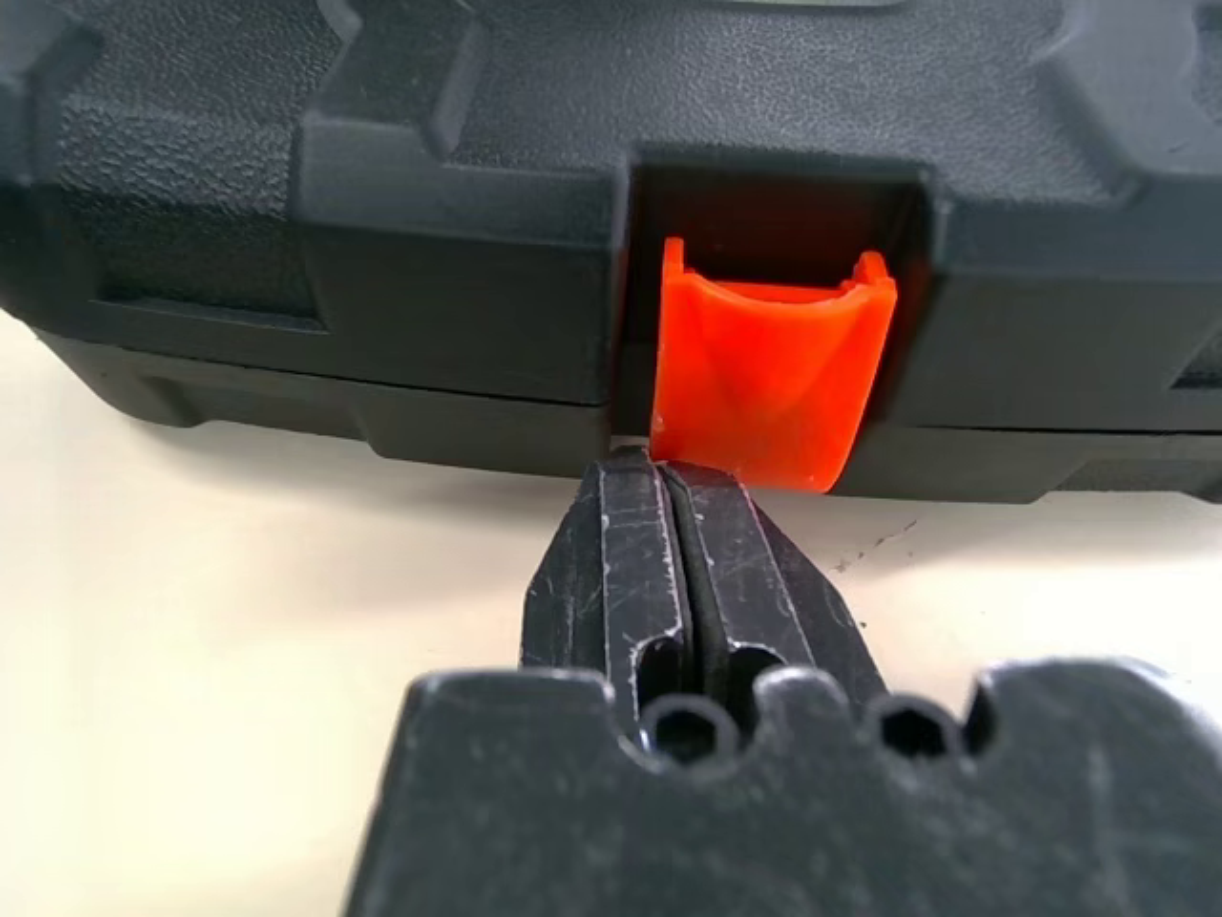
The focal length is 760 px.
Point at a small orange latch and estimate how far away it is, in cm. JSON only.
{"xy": [766, 367], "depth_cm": 8.9}
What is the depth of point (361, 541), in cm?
12.6
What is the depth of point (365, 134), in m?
0.086
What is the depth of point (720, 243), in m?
0.089
